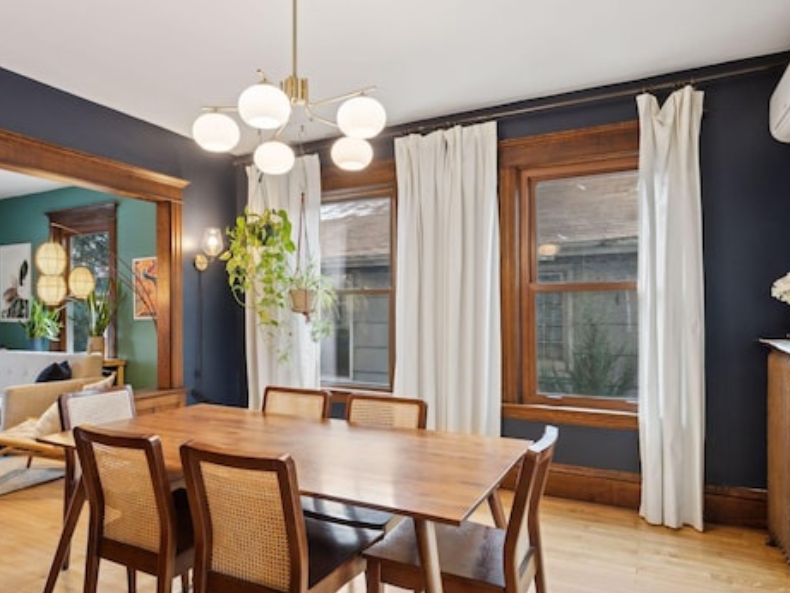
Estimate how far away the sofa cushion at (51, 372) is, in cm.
504.9
